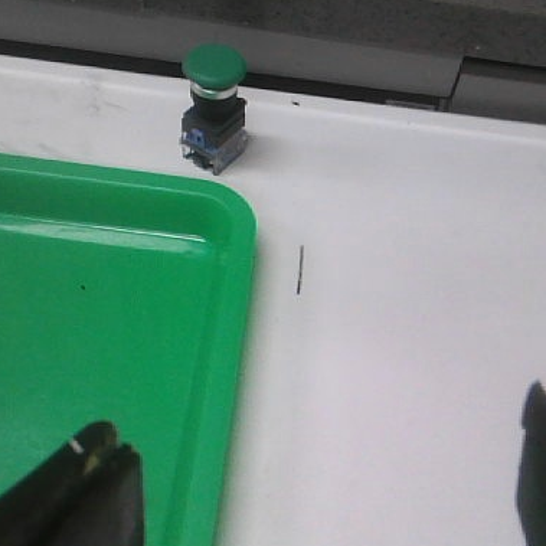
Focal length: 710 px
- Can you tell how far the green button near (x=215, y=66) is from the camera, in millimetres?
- Approximately 426 millimetres.
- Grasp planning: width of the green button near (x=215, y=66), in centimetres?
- I'd put it at 3.6 centimetres.
